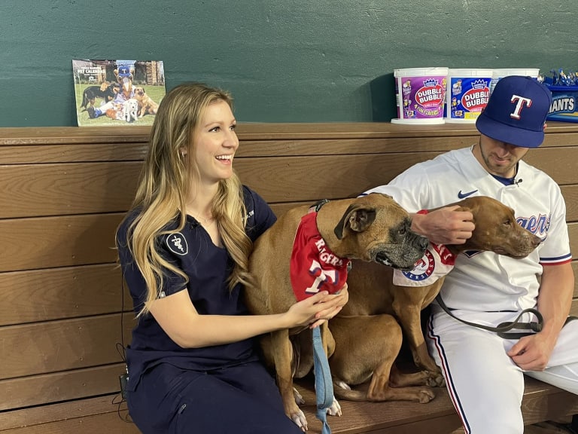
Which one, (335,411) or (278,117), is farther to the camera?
(278,117)

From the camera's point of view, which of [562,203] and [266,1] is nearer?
[562,203]

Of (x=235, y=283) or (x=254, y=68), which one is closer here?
(x=235, y=283)

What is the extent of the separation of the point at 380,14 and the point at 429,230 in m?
1.59

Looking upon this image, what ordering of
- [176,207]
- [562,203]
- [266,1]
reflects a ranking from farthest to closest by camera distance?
[266,1]
[562,203]
[176,207]

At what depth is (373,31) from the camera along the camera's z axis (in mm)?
3191

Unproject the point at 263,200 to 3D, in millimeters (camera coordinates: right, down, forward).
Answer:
(-101, -64, 2350)

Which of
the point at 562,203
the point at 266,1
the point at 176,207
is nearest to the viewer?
the point at 176,207

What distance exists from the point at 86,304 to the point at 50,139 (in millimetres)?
647

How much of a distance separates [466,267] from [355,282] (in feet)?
1.52

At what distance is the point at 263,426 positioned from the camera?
174cm

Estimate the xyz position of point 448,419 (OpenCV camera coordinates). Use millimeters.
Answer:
(630, 800, 2308)

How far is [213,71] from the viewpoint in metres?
2.97

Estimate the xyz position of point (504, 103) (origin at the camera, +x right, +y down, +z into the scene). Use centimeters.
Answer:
(82, -43, 221)

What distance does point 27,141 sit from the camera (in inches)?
87.4

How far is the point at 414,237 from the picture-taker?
1883mm

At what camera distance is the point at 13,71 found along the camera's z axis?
8.83ft

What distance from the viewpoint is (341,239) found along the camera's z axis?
1870mm

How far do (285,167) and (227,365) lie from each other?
89 centimetres

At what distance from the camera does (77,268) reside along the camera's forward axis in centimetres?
235

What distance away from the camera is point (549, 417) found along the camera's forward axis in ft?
8.08

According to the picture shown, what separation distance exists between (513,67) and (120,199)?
244 cm

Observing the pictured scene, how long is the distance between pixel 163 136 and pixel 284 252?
56 cm
